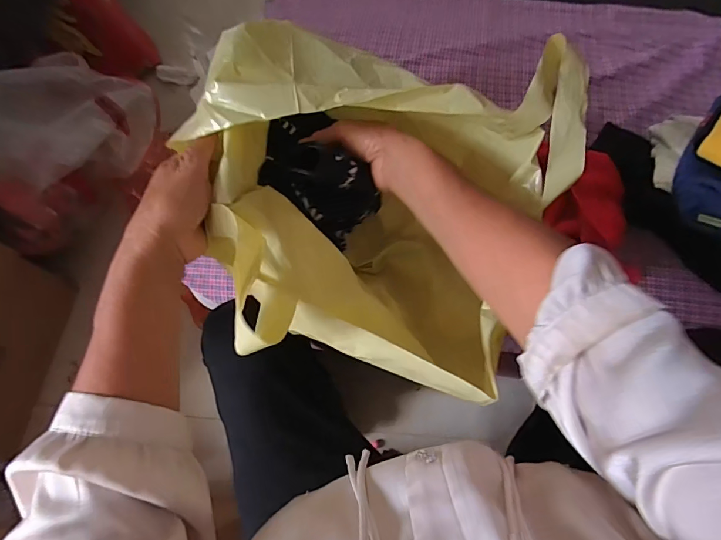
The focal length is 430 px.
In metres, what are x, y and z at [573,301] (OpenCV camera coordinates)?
(0.132, 0.020, 0.263)

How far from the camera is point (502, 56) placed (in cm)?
67.8

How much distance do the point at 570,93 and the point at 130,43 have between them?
4.075 ft

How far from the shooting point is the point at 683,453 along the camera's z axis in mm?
185

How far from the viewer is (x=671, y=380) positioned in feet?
0.70

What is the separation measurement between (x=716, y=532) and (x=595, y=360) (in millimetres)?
94

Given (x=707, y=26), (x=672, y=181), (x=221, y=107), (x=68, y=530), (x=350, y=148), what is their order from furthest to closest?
(x=707, y=26) → (x=672, y=181) → (x=350, y=148) → (x=221, y=107) → (x=68, y=530)

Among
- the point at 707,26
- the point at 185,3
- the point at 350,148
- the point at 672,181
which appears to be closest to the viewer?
the point at 350,148

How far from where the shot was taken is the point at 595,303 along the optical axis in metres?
0.26

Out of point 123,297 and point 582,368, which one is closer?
point 582,368

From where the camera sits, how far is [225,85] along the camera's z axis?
32.0 cm

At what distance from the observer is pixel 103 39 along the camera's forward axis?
1.09m

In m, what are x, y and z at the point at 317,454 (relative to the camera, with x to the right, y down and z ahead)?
(-0.046, 0.195, 0.452)

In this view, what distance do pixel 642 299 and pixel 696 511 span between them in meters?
0.11

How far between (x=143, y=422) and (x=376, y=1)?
78.4 centimetres

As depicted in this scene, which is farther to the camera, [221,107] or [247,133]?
[247,133]

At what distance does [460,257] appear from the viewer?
34.9 centimetres

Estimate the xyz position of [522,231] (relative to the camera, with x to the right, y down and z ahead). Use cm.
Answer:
(11.5, -2.7, 30.1)

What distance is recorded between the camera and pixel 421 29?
0.71 m

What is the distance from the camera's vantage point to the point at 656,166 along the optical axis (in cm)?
52.5

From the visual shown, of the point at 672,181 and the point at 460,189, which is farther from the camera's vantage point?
the point at 672,181

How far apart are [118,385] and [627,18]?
0.93 meters

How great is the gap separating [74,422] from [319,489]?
0.567ft
